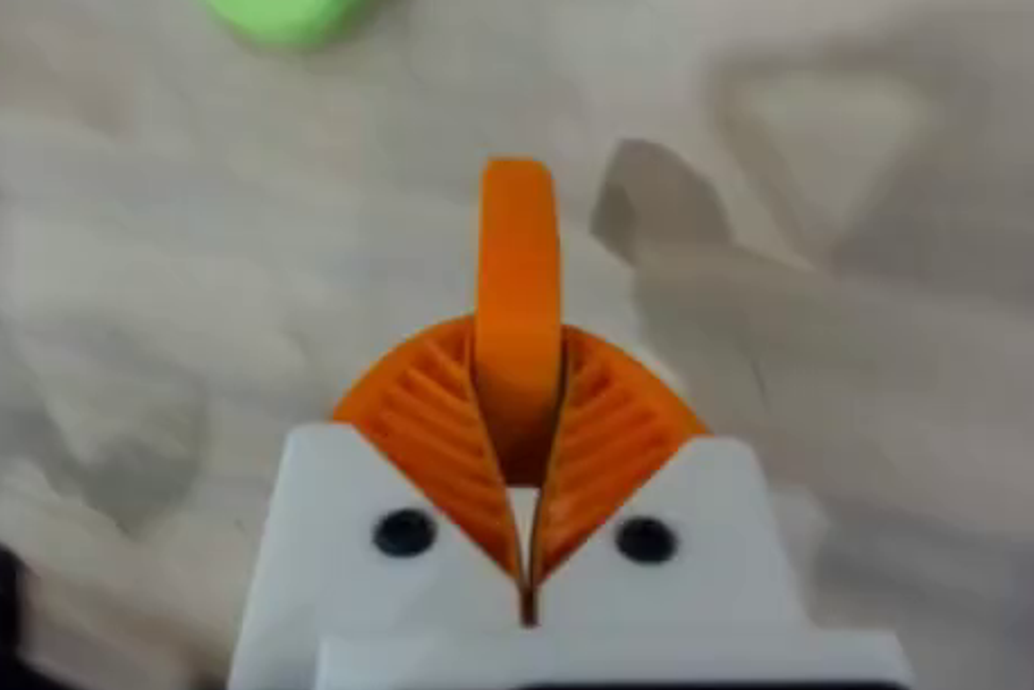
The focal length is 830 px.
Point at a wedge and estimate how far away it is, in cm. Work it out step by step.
Position in the image: (515, 287)
Edges: (475, 313), (558, 313)
Size in the image = 558 - 475 = 83 px
Actual size: about 1.8 cm
Distance from the camera = focal length * actual size / size in the image = 830 * 1.8 / 83 = 18.0 cm
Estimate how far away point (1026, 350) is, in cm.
29.0
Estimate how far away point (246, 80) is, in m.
0.365
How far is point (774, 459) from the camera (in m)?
0.324
